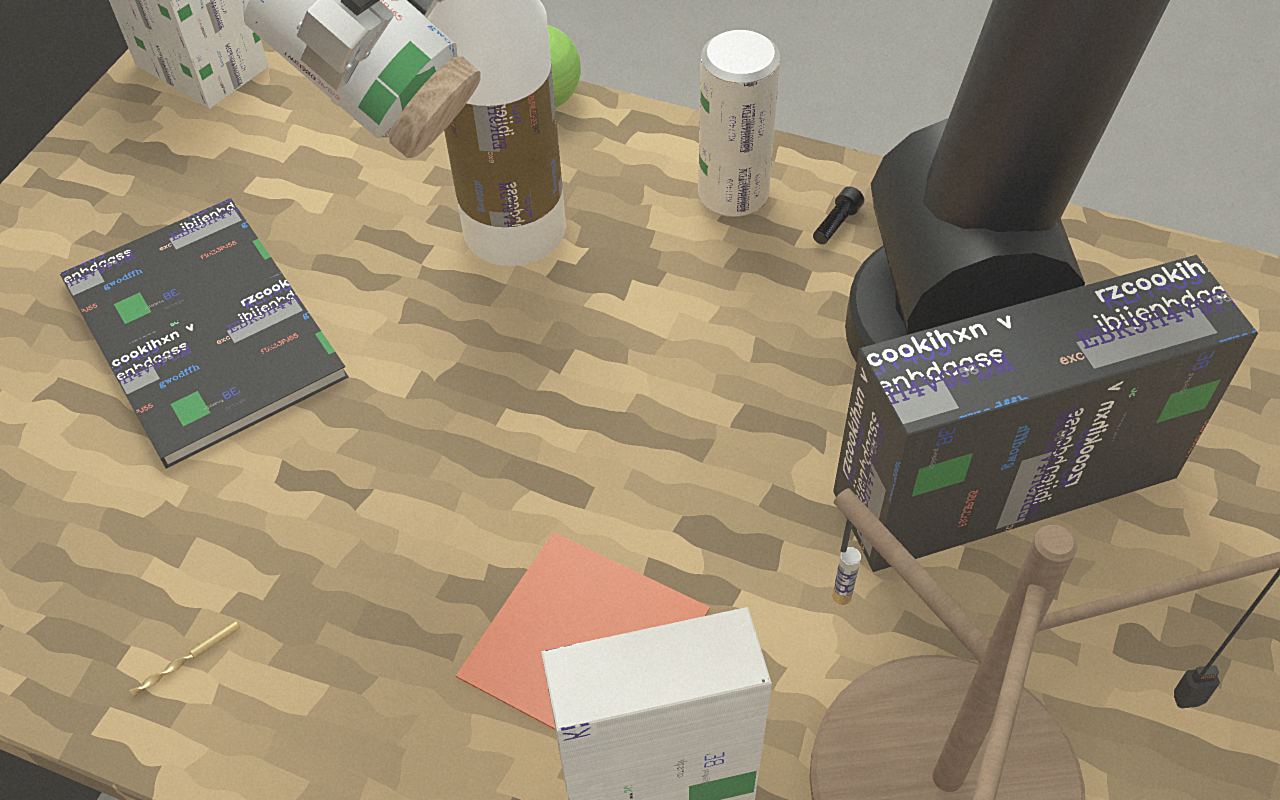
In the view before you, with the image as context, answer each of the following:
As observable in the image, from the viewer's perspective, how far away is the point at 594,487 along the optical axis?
84.5 centimetres

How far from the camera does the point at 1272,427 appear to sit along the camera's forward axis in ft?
2.83

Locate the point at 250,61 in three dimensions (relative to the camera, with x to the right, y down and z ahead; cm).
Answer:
(-31.5, -27.3, 107.4)

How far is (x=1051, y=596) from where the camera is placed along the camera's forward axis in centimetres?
53.4

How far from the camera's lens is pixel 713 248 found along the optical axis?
965 mm

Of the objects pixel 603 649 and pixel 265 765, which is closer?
pixel 603 649

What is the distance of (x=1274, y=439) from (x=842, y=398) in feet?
0.91

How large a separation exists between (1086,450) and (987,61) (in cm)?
22.9

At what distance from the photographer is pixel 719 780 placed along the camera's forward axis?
2.138 ft

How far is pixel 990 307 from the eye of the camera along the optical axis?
798 mm

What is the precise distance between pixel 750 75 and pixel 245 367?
1.275ft

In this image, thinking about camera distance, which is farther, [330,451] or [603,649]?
[330,451]

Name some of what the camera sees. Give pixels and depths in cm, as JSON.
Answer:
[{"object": "jar", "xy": [390, 79], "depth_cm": 64.8}, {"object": "book", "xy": [202, 331], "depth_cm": 91.2}]

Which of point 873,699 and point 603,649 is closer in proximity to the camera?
point 603,649

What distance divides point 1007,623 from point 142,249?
68.1 cm

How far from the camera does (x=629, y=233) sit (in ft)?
3.20

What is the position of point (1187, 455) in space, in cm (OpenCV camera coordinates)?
(33.7, 3.4, 81.8)

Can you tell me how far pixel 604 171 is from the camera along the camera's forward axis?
39.92 inches
